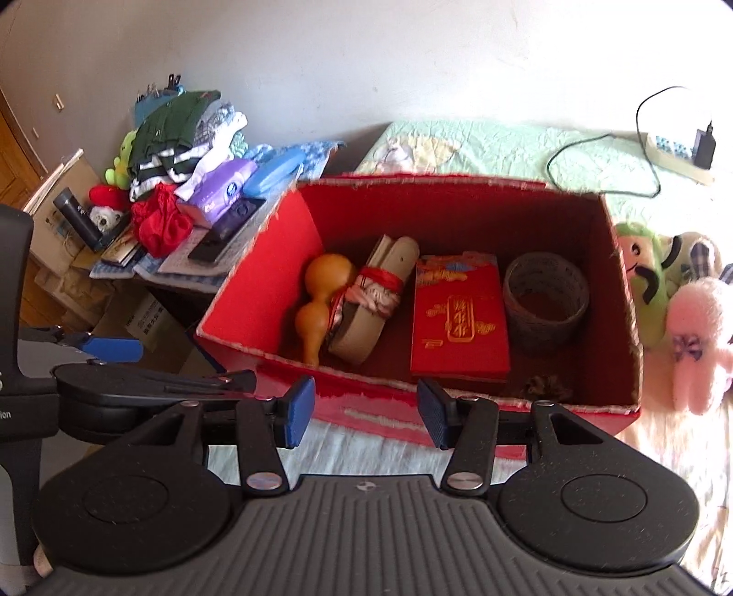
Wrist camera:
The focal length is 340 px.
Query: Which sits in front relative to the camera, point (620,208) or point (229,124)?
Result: point (620,208)
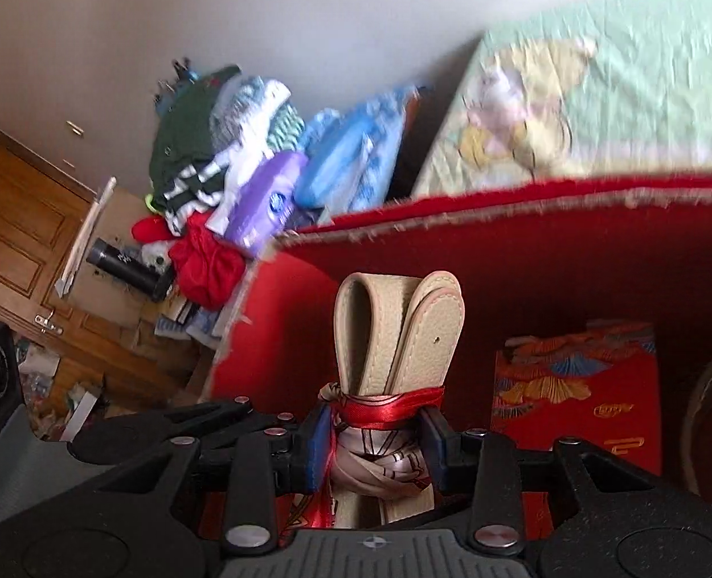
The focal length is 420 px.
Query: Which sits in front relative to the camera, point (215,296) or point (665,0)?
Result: point (665,0)
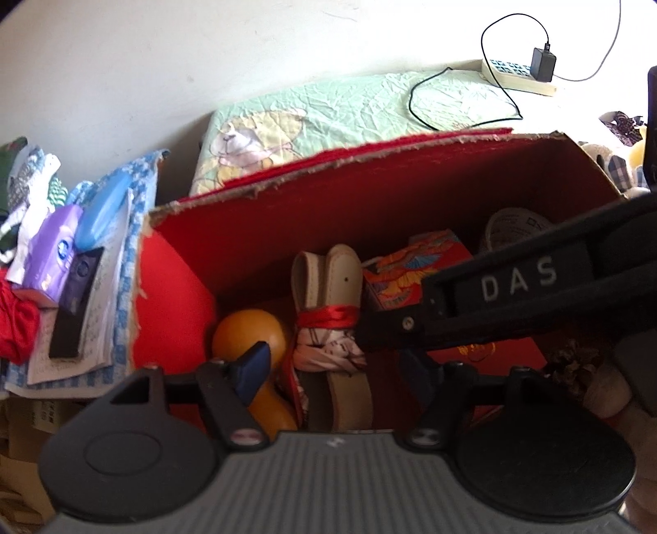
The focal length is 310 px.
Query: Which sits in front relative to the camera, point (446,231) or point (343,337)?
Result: point (343,337)
